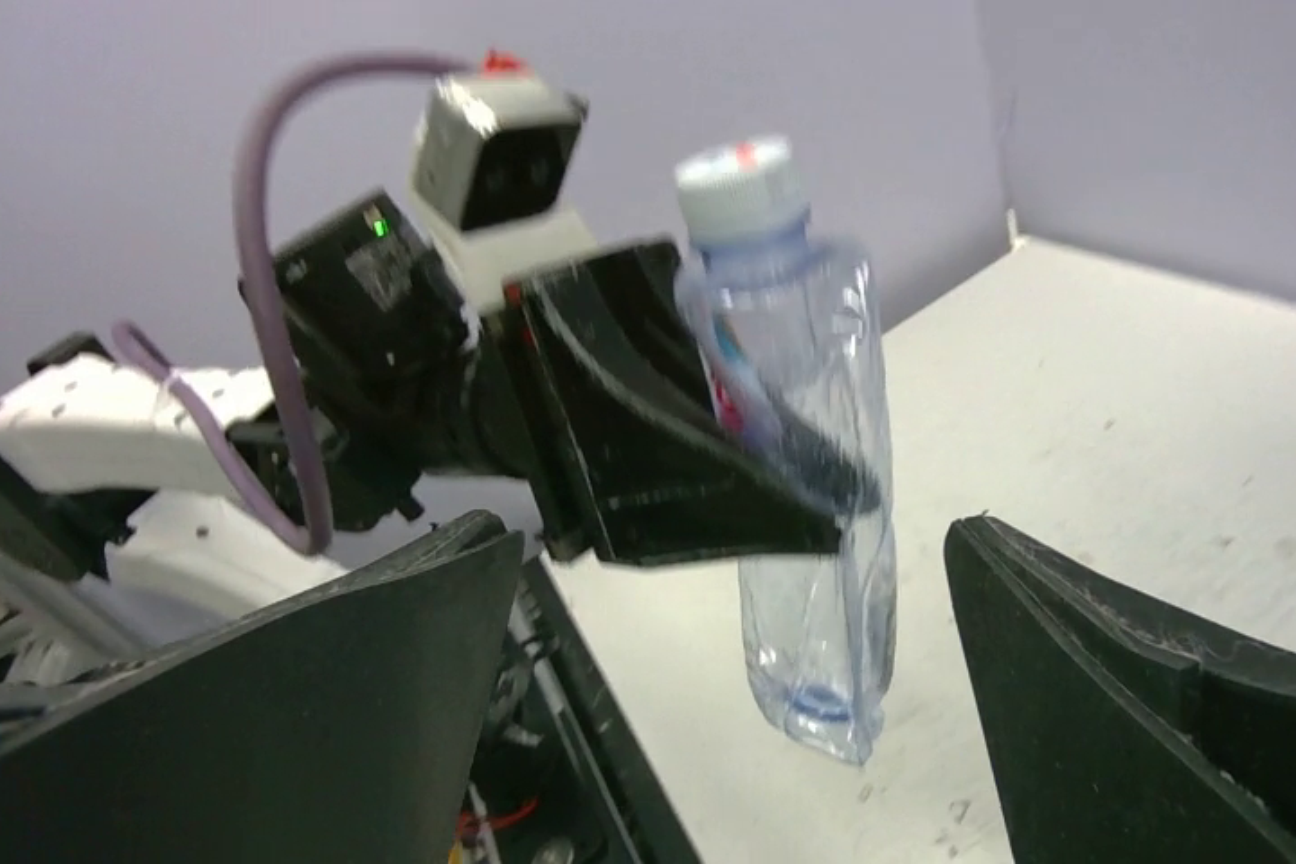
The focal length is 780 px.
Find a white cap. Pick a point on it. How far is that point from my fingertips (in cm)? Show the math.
Where the fingertips would meet: pixel (729, 527), depth ~ 14.9 cm
White cap: pixel (742, 198), depth ~ 18.5 cm
Forward = object depth - fingertip depth = 18.5 - 14.9 = 3.6 cm
Right of the fingertips ~ 0.2 cm
Down from the fingertips ~ -7.3 cm
Distance = sqrt(forward**2 + right**2 + down**2) = sqrt(3.6**2 + 0.2**2 + (-7.3)**2) = 8.1 cm
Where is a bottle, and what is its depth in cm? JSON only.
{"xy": [774, 288], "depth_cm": 19.1}
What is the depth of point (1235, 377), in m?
0.670
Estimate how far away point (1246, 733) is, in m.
0.062
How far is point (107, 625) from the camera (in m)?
0.632
